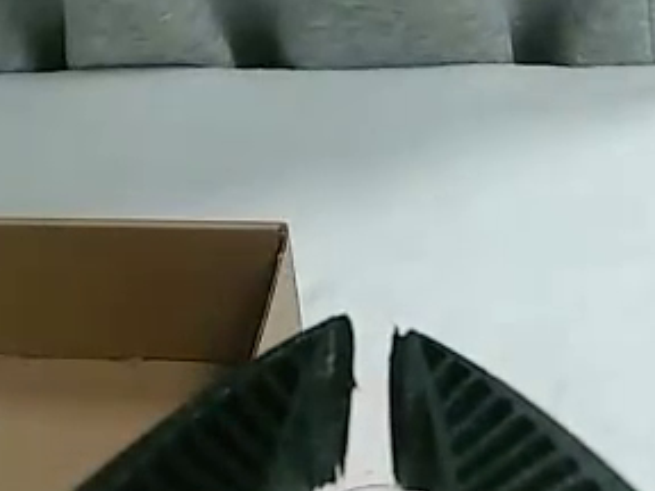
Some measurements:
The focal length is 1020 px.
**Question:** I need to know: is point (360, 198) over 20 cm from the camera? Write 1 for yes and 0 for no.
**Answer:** 1

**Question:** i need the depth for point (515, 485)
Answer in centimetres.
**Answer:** approximately 10.6 cm

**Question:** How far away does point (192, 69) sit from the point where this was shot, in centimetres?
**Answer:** approximately 50.8 cm

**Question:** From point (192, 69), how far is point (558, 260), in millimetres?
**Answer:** approximately 226 mm

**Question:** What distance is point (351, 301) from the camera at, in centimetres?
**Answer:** approximately 35.4 cm

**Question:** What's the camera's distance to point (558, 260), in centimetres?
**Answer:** approximately 36.4 cm

